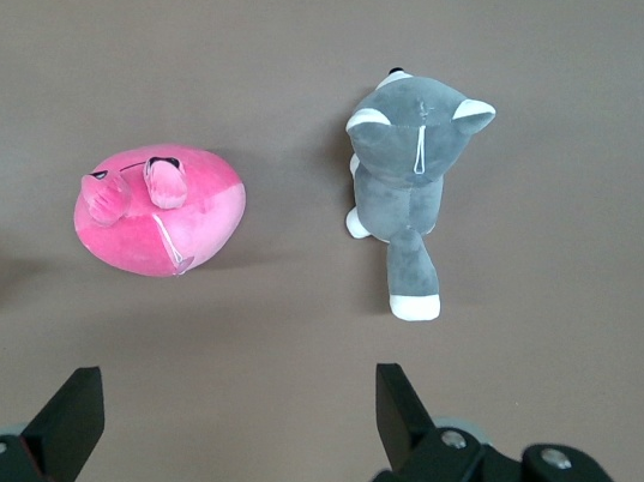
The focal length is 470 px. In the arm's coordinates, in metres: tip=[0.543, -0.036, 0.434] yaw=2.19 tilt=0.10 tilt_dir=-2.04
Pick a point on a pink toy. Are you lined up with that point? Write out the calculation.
Pink toy: at (160, 208)
Where the gripper would land: (274, 239)
Error right in the image ≈ -0.104 m
Error up in the image ≈ 0.048 m
Image right, in the arm's axes = (cos(yaw), sin(yaw)) = (cos(2.19), sin(2.19)) = (-0.580, 0.814)
Image up, in the arm's axes = (-sin(yaw), cos(yaw)) = (-0.814, -0.580)
Move = error right × image right + error up × image up = -0.104 × (-0.580, 0.814) + 0.048 × (-0.814, -0.580) = (0.021, -0.112) m
New position = tip + move = (0.543, -0.036) + (0.021, -0.112) = (0.564, -0.148) m
Distance to move = √(0.021² + (-0.112)²) = 0.114 m
Lined up (within 0.02 m)? 0.114 ≥ 0.02, so no
